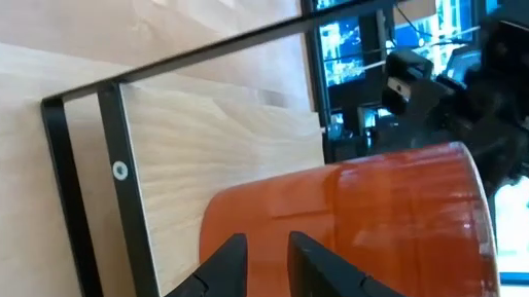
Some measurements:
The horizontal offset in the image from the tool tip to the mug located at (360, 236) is 4.5 centimetres right.
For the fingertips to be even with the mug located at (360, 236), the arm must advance 2.7 centimetres.
